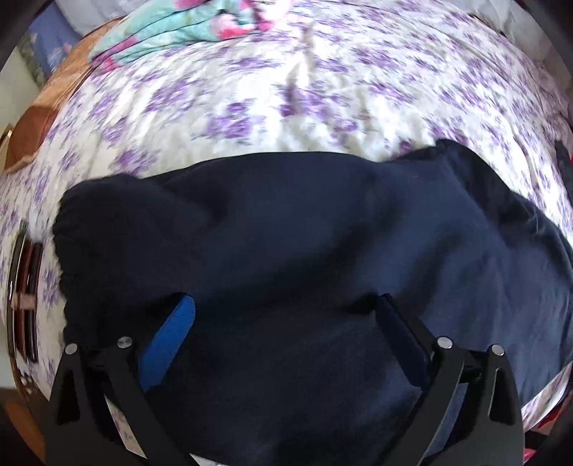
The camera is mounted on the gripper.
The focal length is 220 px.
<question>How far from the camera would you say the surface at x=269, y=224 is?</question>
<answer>9.5 cm</answer>
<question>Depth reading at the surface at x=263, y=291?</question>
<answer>9.9 cm</answer>
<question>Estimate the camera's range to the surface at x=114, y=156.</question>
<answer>15.8 cm</answer>
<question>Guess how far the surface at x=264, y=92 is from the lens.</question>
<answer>16.7 cm</answer>
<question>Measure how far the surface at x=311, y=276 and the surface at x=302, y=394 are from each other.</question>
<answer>6.1 cm</answer>
